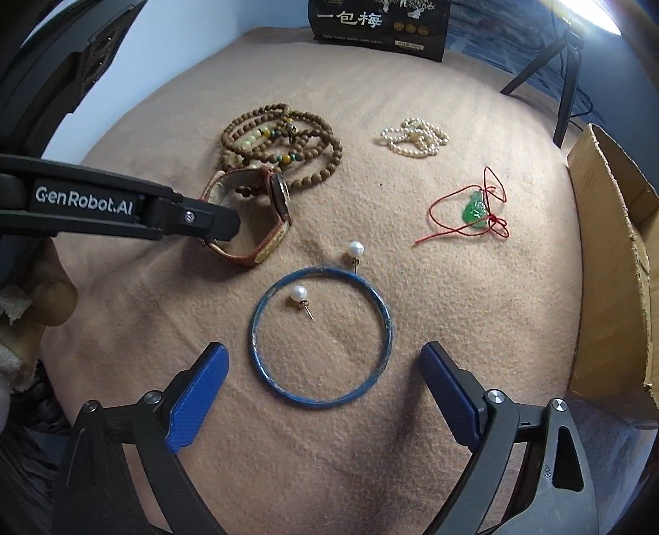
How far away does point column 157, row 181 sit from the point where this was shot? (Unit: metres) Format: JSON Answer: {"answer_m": 0.185}
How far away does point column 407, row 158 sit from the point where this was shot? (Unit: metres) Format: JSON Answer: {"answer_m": 0.165}
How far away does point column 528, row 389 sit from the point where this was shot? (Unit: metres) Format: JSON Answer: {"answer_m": 0.094}
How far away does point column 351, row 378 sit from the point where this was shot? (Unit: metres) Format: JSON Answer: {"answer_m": 0.110}
